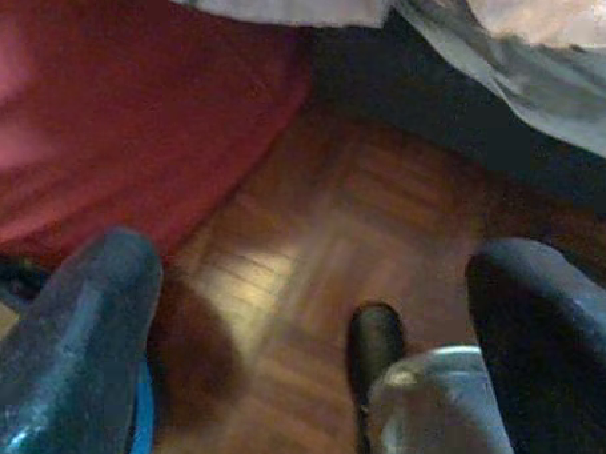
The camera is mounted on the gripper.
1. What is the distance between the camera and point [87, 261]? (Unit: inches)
3.1 inches
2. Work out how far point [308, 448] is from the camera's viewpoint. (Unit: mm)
645 millimeters
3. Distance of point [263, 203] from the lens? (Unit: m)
0.686 meters
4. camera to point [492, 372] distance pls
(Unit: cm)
9.4 centimeters
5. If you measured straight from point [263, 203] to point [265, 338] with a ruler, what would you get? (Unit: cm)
17.2 centimeters
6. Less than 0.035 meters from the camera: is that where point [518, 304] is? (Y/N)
N
